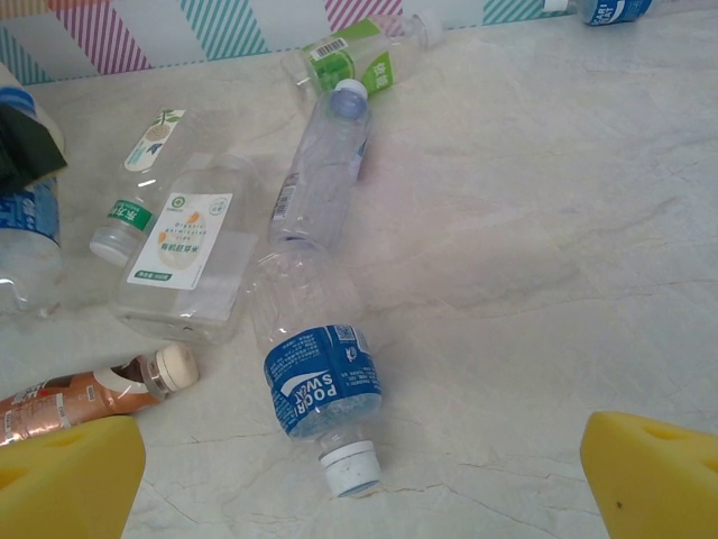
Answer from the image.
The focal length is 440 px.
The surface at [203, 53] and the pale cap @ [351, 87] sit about 27.9 cm from each other.
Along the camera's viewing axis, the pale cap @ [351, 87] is 40.6 cm out.
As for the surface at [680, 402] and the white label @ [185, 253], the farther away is the white label @ [185, 253].
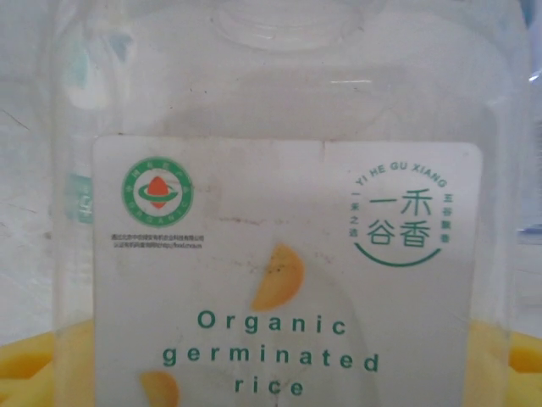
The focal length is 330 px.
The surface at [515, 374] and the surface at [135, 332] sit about 6.8 cm from each other.
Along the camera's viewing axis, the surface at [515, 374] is 6.1 cm out.
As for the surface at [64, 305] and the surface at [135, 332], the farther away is the surface at [64, 305].
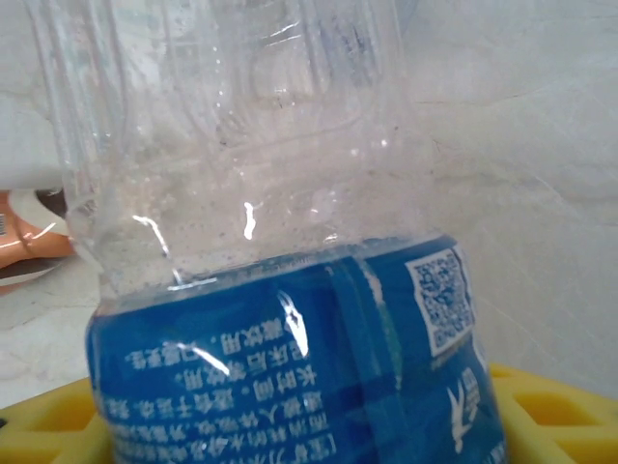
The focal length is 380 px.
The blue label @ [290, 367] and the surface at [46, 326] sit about 21.1 cm from each other.
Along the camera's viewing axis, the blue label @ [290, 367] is 5.3 cm out.
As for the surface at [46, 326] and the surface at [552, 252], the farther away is the surface at [46, 326].
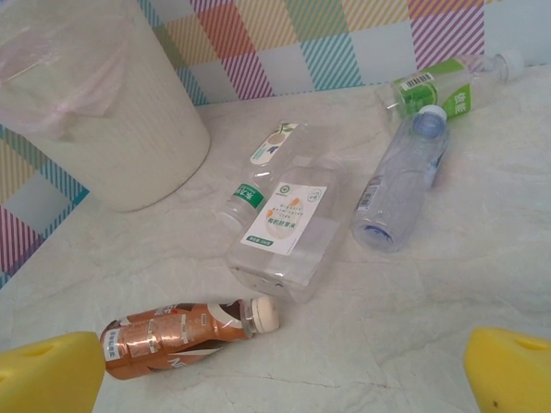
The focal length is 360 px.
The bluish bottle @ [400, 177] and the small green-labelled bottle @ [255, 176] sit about 17.1 cm from each other.
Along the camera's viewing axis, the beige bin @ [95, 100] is 45.1 cm out.
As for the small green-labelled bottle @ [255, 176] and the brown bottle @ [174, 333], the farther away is the small green-labelled bottle.
